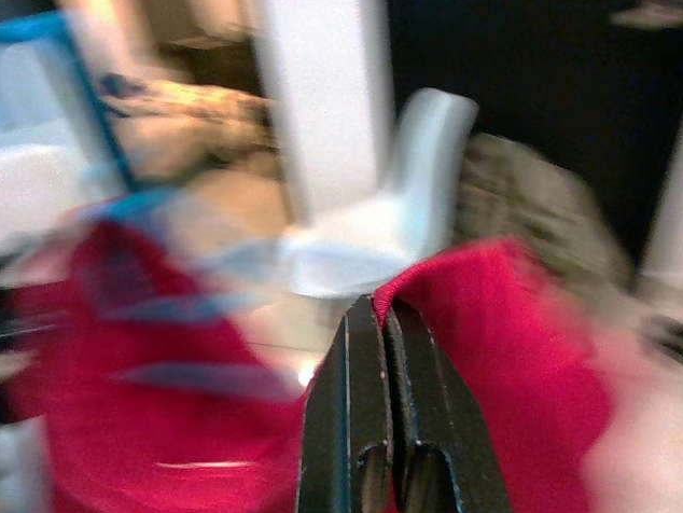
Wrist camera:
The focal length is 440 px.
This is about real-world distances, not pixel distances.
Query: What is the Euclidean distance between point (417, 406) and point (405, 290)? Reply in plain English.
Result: Taking depth into account, point (417, 406) and point (405, 290) are 33 millimeters apart.
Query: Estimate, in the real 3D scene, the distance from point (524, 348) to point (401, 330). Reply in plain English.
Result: Taking depth into account, point (524, 348) and point (401, 330) are 49 millimeters apart.
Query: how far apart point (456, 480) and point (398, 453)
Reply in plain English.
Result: A straight line from point (456, 480) to point (398, 453) would be 9 millimeters long.
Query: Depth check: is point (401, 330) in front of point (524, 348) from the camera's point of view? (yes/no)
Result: yes
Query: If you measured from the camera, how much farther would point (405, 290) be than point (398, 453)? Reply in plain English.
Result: From the viewpoint, point (405, 290) is farther than point (398, 453) by approximately 31 millimeters.
